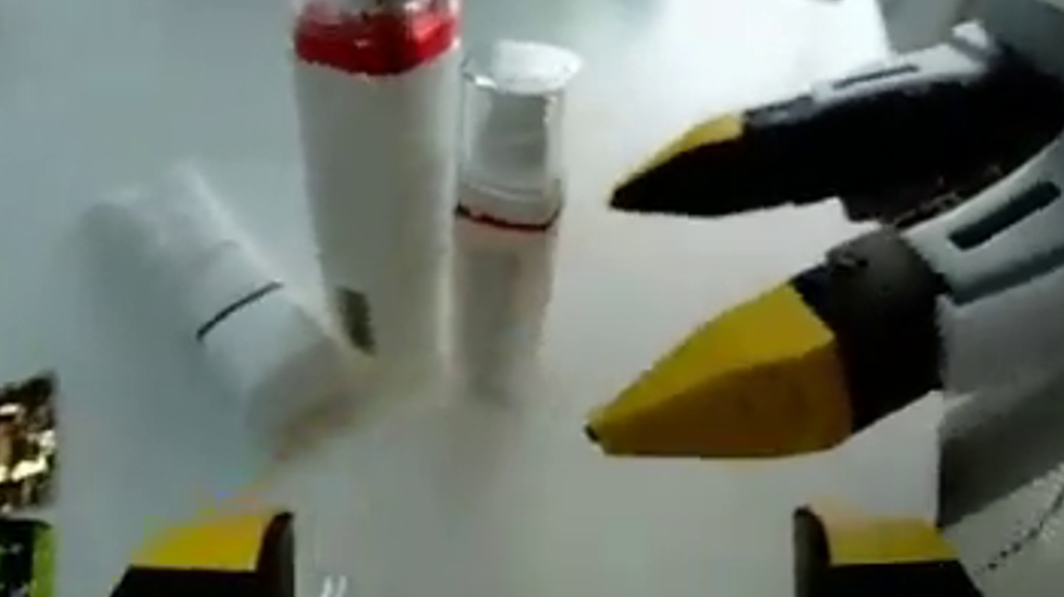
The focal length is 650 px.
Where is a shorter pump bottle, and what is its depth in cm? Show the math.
Pixel: (513, 210)
Opposite edges: (455, 214), (554, 225)
Size in pixels = √((554 − 455)² + (225 − 214)²) = 100 px
Actual size ≈ 2.7 cm
Distance from the camera = focal length × actual size / size in pixels = 650 × 2.7 / 100 = 17.6 cm
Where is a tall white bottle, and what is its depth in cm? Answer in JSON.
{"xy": [377, 104], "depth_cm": 15.7}
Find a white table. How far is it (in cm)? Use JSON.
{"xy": [580, 528], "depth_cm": 18.8}
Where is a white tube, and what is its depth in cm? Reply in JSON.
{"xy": [216, 301], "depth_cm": 21.0}
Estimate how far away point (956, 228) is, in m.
0.094
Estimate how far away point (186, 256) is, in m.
0.241
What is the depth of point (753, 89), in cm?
47.1
